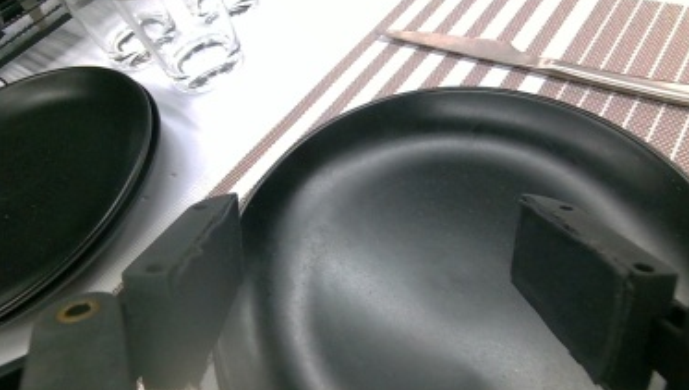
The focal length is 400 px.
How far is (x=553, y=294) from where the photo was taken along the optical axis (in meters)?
0.086

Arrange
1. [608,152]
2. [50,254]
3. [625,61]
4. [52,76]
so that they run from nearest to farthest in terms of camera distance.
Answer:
1. [608,152]
2. [50,254]
3. [625,61]
4. [52,76]

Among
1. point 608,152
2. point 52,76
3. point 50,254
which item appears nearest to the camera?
point 608,152

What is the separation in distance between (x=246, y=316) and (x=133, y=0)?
0.685ft

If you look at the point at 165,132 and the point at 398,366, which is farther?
the point at 165,132

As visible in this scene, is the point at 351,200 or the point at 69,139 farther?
the point at 69,139

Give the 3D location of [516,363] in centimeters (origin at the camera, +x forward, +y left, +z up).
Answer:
(15.9, -6.8, -6.7)

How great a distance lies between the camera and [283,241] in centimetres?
20.4

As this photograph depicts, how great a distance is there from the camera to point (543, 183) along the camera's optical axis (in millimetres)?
199

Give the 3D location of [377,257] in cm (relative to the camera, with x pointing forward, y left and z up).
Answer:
(19.7, -1.6, -3.1)

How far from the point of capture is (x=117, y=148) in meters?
0.258

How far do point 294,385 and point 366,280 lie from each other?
0.183 ft

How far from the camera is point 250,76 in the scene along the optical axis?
31.1 centimetres

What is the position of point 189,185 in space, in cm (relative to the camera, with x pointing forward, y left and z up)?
(25.8, 10.0, 0.6)

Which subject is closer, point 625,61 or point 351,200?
point 351,200

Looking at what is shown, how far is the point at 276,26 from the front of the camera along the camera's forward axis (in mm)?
344

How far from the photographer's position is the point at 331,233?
0.208 meters

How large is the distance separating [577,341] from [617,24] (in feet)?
0.891

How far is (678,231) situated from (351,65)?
216mm

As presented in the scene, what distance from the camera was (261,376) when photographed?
0.536 ft

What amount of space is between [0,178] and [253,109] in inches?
7.02

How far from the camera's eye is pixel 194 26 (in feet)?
0.898

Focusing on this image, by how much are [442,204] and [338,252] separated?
0.058 metres
